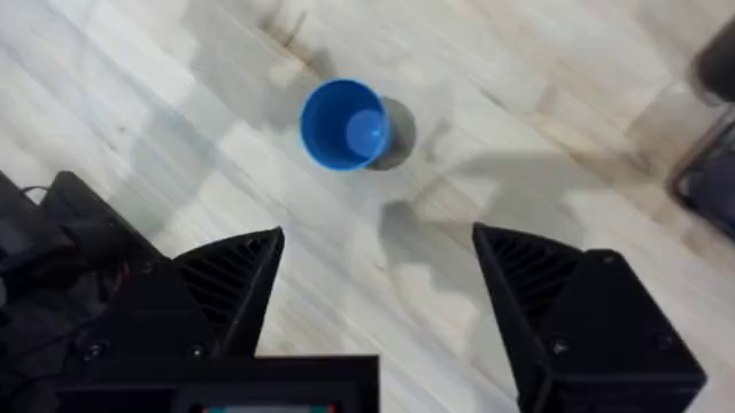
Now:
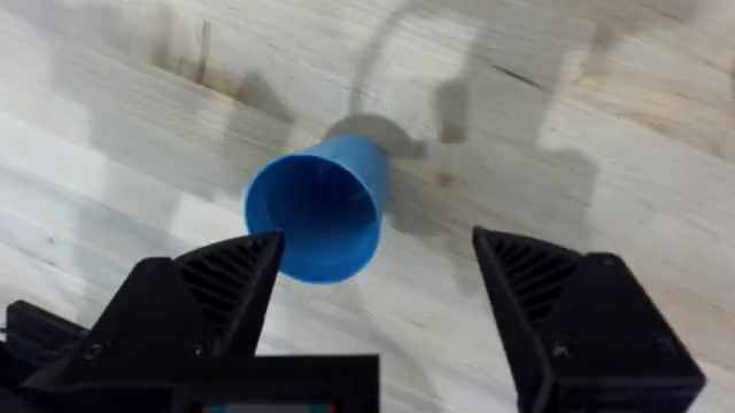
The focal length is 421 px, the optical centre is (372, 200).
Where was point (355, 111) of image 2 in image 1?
[385, 95]
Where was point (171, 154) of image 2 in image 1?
[244, 89]
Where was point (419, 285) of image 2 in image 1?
[388, 233]
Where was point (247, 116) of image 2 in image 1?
[309, 77]
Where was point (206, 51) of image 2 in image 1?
[297, 28]
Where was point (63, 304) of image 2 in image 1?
[105, 184]
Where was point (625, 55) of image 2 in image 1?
[562, 104]
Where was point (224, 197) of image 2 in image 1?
[269, 130]
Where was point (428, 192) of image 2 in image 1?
[415, 163]
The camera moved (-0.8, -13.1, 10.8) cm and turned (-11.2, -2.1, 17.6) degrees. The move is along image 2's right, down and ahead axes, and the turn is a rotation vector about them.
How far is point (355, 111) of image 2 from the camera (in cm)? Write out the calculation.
Same point in image 1: (385, 95)
Lens distortion: small
Corrected for the turn = (385, 95) rotated by (11.2, 2.1, -17.6) degrees = (354, 2)
Parallax in y = 2 - 111 = -109 px
Pixels from centre = 2 - 200 = -198 px
Depth = (focal length * move down - pixels from centre * move ahead) / parallax = (421 * (-13.1) - (-198) * 10.8) / (-109) = (-5515.1 - (-2138.4)) / (-109) = -3376.7 / (-109) = 31.0 cm
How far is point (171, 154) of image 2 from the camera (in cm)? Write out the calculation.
Same point in image 1: (244, 89)
Lens distortion: small
Corrected for the turn = (244, 89) rotated by (11.2, 2.1, -17.6) degrees = (211, 44)
Parallax in y = 44 - 154 = -110 px
Pixels from centre = 44 - 200 = -156 px
Depth = (focal length * move down - pixels from centre * move ahead) / parallax = (421 * (-13.1) - (-156) * 10.8) / (-110) = (-5515.1 - (-1684.8)) / (-110) = -3830.3 / (-110) = 34.8 cm
